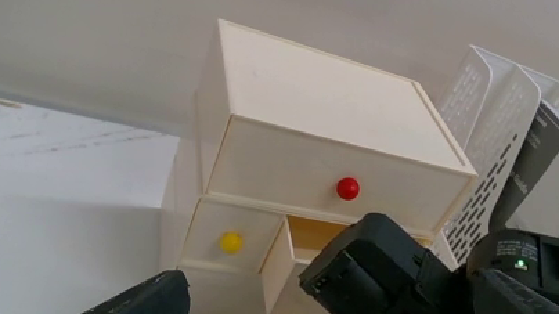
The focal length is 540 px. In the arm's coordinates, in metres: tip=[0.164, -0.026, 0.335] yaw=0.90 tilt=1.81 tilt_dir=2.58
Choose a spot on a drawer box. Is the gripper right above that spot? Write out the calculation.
Drawer box: at (296, 118)
Where the gripper would land: below the image
Gap right in the image ≈ 0.001 m
Gap up in the image ≈ 0.275 m
Image right, in the arm's axes = (cos(yaw), sin(yaw)) = (cos(0.90), sin(0.90)) = (0.622, 0.783)
Image up, in the arm's axes = (-sin(yaw), cos(yaw)) = (-0.783, 0.622)
Move = gap right * image right + gap up * image up = 0.001 * (0.622, 0.783) + 0.275 * (-0.783, 0.622) = (-0.215, 0.172) m
Goal = tip + move = (0.164, -0.026) + (-0.215, 0.172) = (-0.051, 0.146) m
Distance to move = sqrt((-0.215)^2 + 0.172^2) = 0.275 m
Lined up (within 0.02 m)? 0.275 >= 0.02, so no
